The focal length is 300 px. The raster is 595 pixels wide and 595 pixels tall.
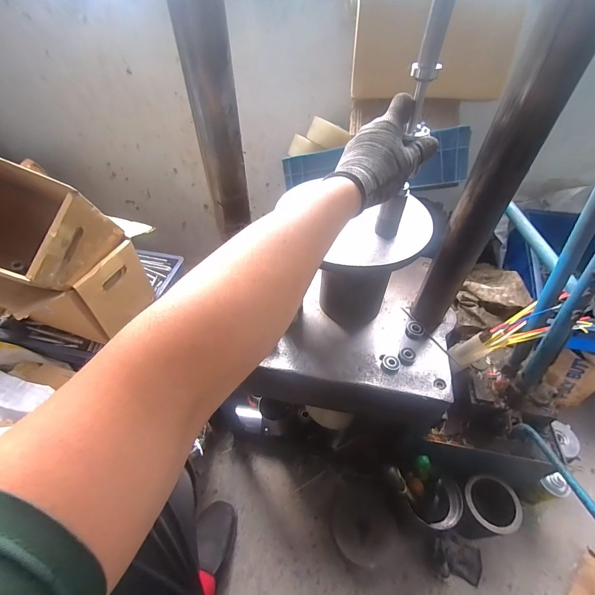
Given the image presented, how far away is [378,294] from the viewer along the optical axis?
59.6cm

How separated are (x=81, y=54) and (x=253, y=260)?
114.5 cm

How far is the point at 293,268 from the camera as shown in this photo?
0.25 m

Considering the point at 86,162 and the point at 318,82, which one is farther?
the point at 86,162

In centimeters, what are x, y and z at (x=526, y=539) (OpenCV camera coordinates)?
(55.3, 58.4, 73.6)

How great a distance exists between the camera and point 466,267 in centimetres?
51.2

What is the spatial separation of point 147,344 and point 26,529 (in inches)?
3.61

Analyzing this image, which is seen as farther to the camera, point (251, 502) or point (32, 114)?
point (32, 114)

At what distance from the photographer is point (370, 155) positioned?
33.7cm

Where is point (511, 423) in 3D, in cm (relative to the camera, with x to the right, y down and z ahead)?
(41.2, 24.3, 58.8)

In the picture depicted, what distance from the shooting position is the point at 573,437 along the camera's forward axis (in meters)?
0.75

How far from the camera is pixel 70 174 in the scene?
1.17m

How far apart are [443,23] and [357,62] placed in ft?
1.37

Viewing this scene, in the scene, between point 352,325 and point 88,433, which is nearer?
point 88,433

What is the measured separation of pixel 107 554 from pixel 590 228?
647 mm

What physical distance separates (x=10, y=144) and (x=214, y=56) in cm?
123.2

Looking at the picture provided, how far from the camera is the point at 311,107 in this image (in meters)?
0.92

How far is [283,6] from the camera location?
0.77 metres

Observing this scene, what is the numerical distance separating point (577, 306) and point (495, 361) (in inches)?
9.08

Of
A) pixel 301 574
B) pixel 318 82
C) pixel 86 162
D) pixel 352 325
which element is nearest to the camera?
pixel 352 325

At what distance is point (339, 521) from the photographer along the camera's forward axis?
706 mm

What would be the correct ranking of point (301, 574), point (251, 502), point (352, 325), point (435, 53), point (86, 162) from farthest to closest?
point (86, 162), point (251, 502), point (301, 574), point (352, 325), point (435, 53)

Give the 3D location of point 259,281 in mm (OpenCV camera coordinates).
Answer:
(-28, -11, 223)
